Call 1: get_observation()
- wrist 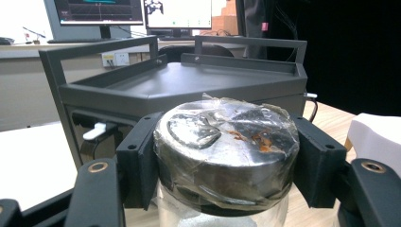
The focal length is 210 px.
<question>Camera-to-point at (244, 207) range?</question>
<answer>0.071 m.</answer>
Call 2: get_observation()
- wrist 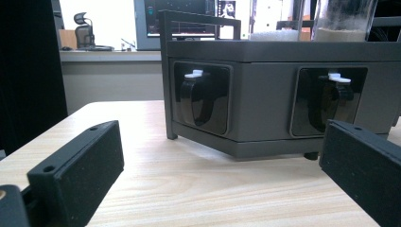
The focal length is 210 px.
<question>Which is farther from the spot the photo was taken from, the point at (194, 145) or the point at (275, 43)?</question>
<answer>The point at (194, 145).</answer>
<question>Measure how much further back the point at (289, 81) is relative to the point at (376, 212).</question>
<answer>0.182 m.</answer>
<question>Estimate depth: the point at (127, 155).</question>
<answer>0.302 m.</answer>
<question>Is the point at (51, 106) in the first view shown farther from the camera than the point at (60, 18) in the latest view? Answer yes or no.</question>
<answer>No.</answer>
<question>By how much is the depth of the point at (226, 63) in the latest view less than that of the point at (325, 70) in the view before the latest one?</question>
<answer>1.164 m.</answer>
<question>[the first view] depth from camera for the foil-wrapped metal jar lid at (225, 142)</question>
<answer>0.076 m.</answer>
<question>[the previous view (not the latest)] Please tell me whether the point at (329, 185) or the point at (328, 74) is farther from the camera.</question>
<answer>The point at (328, 74).</answer>
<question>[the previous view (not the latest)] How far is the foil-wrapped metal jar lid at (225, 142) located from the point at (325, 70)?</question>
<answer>1.622 m.</answer>
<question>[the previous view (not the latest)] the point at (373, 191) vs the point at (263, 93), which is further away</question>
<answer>The point at (263, 93).</answer>
